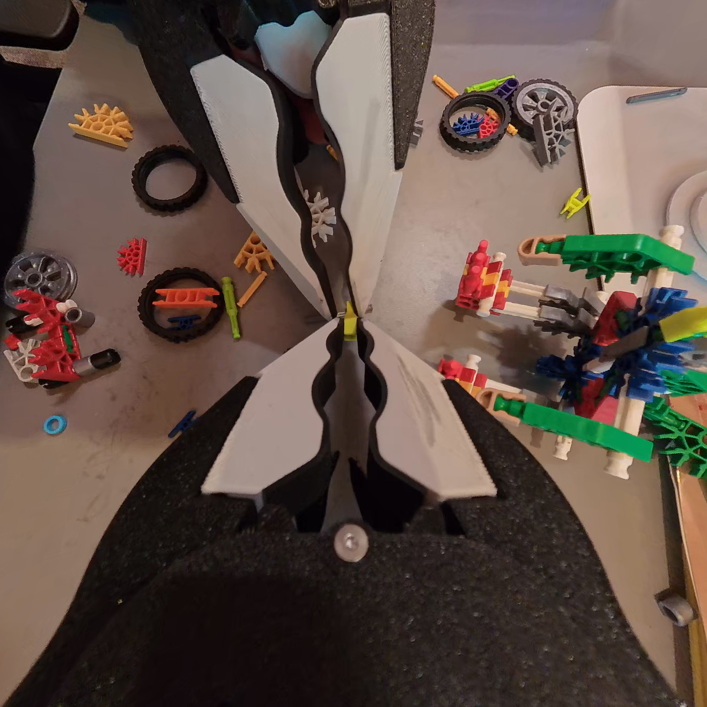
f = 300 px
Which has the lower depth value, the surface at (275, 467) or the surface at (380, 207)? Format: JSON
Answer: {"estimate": "surface at (275, 467)"}
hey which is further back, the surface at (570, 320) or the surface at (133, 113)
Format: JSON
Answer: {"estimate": "surface at (133, 113)"}
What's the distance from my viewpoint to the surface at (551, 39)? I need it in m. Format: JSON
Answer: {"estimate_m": 0.220}
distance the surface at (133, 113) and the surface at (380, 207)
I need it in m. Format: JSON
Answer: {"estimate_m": 0.214}
